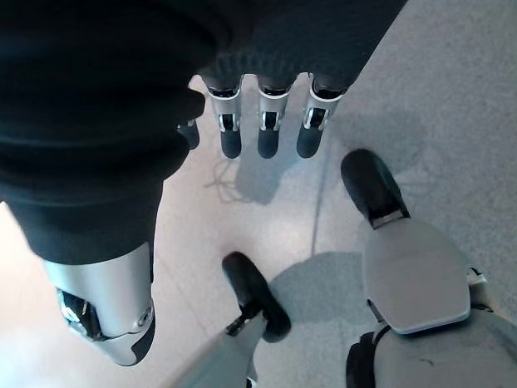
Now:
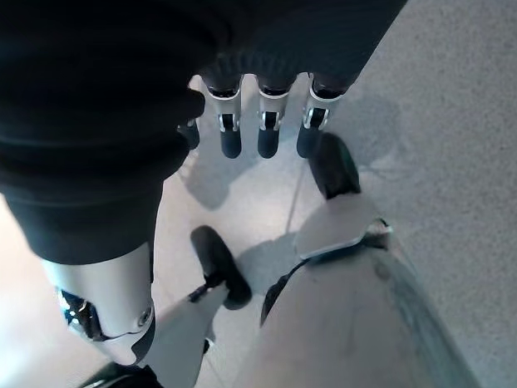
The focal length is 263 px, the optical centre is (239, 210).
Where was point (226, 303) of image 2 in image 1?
[265, 336]
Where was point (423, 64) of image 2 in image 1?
[457, 71]
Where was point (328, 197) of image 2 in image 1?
[371, 217]
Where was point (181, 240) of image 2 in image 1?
[212, 268]
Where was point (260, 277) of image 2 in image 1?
[298, 304]
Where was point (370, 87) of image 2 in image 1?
[402, 99]
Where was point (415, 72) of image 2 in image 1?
[449, 80]
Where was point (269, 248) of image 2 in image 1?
[307, 272]
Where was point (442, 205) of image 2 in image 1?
[498, 216]
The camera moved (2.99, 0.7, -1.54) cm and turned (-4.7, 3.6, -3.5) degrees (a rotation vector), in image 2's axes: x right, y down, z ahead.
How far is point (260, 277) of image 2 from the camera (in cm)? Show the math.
Same point in image 1: (298, 304)
Lens distortion: small
With the camera's turn undone = (298, 304) rotated by (4.7, -3.6, 3.5) degrees = (275, 282)
Shift in x = 275 - 260 = 15 px
Pixels from centre = 275 - 239 = 36 px
Depth = (focal length · move right - pixels from centre · move ahead) / shift = (263 · 2.99 - 36 · (-1.54)) / 15 = (786.37 - (-55.44)) / 15 = 841.81 / 15 = 56.1 cm
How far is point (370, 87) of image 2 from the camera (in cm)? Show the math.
Same point in image 1: (402, 99)
Lens distortion: small
With the camera's turn undone = (402, 99) rotated by (4.7, -3.6, 3.5) degrees = (392, 87)
Shift in x = 392 - 370 = 22 px
Pixels from centre = 392 - 239 = 153 px
Depth = (focal length · move right - pixels from centre · move ahead) / shift = (263 · 2.99 - 153 · (-1.54)) / 22 = (786.37 - (-235.62)) / 22 = 1021.99 / 22 = 46.5 cm
